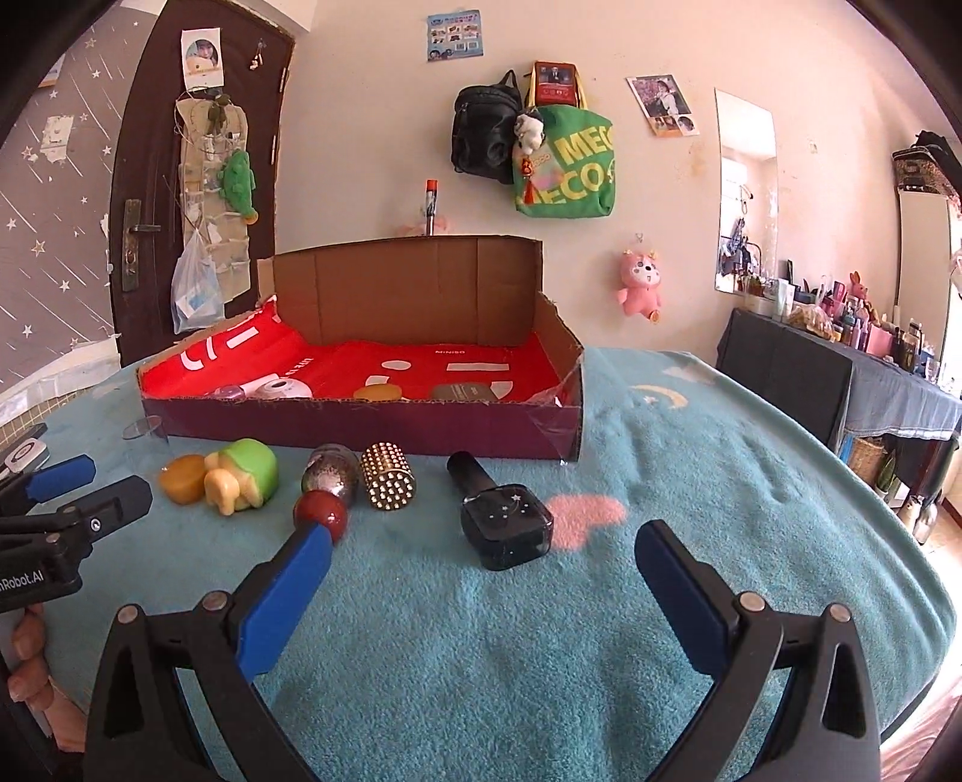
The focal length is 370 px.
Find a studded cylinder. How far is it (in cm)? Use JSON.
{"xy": [389, 479], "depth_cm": 17.7}
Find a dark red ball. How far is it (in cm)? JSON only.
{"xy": [318, 506], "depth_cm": 15.2}
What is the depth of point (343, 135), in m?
1.030
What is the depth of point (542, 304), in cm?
36.2
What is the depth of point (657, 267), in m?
1.099
